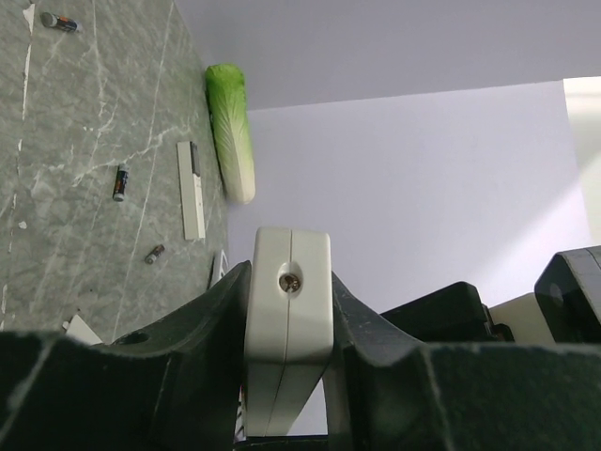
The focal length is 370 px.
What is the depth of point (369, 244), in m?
0.872
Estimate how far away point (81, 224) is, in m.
0.316
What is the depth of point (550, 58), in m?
0.859
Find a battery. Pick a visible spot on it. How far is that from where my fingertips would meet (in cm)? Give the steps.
Where the fingertips would meet: pixel (284, 271), depth ≈ 14.9 cm
Battery: pixel (51, 21), depth ≈ 29.2 cm
Ahead = object depth − fingertip depth = 29.2 − 14.9 = 14.3 cm
Right of the fingertips ≈ -19.3 cm
Down from the fingertips ≈ -18.4 cm
Straight-line distance = √(ahead² + right² + down²) = √(14.3² + (-19.3)² + (-18.4)²) = 30.3 cm
